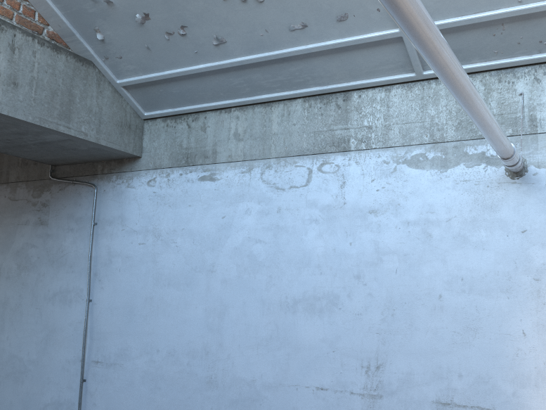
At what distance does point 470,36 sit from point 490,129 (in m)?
1.24

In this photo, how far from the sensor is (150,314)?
5.31 meters

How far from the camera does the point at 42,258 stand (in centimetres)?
602

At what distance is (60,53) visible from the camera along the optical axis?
15.8 ft

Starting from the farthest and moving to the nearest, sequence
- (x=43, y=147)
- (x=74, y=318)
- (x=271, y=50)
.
(x=74, y=318) → (x=43, y=147) → (x=271, y=50)

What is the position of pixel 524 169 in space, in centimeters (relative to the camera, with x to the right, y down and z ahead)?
(163, -23, 405)

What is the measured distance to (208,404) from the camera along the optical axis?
16.2 feet

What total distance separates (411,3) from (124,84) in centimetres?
386

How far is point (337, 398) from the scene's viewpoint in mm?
4433

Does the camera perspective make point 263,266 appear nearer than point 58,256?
Yes

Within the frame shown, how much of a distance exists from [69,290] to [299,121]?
2.70 m

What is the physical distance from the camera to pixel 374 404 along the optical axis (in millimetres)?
4302

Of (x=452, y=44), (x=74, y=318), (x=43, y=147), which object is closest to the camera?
(x=452, y=44)

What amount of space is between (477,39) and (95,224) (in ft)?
12.0

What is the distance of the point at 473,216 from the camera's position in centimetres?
416

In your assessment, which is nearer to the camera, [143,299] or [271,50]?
[271,50]

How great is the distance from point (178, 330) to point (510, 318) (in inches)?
102

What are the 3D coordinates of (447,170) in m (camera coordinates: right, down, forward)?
(1.20, -0.24, 4.28)

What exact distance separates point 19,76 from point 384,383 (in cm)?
336

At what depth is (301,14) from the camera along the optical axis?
13.8 ft

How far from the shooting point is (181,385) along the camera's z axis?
16.6 ft

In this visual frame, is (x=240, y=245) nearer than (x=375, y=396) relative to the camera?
No

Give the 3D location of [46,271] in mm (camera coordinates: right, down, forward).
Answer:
(-2179, 640, 5974)
